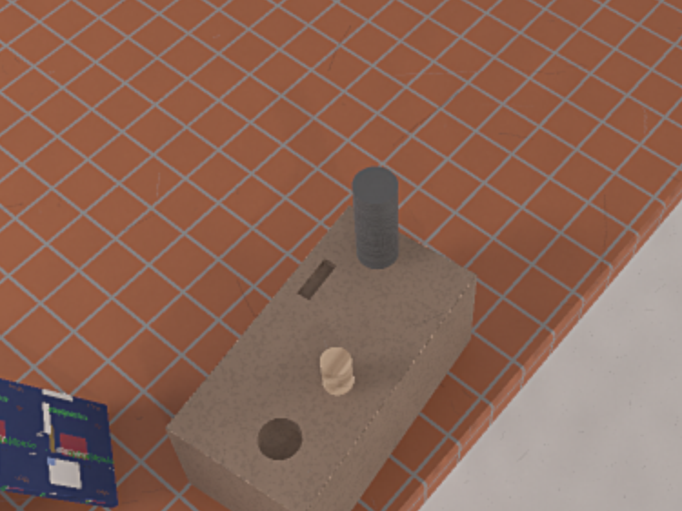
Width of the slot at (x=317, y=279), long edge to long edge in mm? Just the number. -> 8
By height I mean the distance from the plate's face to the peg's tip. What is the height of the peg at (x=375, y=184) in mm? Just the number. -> 61
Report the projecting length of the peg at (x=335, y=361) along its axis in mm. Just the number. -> 22
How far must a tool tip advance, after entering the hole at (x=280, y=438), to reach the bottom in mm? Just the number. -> 11
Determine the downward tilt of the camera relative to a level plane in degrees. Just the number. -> 58
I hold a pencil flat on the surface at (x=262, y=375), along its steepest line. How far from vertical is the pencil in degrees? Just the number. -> 90
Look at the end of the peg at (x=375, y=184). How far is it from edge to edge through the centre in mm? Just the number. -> 23
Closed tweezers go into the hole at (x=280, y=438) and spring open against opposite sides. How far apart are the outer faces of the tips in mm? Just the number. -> 22
